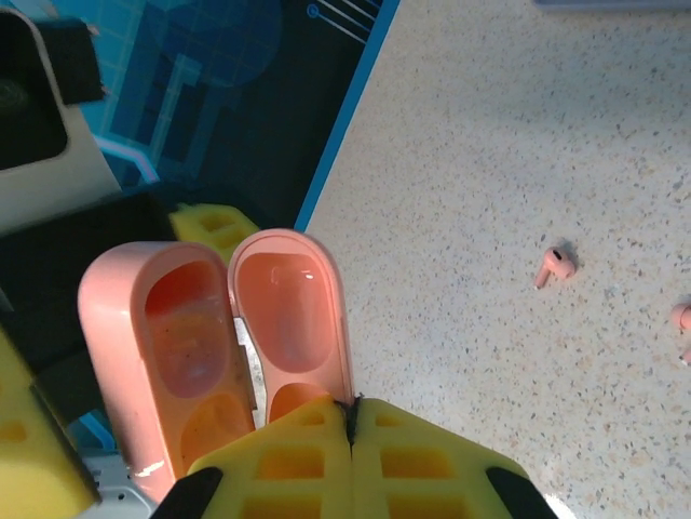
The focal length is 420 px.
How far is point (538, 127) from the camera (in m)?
0.336
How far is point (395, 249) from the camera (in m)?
0.455
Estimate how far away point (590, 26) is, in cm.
31.8
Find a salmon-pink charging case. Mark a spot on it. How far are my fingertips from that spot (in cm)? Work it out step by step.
Where the fingertips would meet: at (353, 421), depth ≈ 9.3 cm
Salmon-pink charging case: at (216, 324), depth ≈ 8.3 cm
Ahead = object depth − fingertip depth = 8.3 − 9.3 = -1.0 cm
Right of the fingertips ≈ -2.7 cm
Down from the fingertips ≈ -2.3 cm
Distance = √(ahead² + right² + down²) = √((-1.0)² + (-2.7)² + (-2.3)²) = 3.7 cm
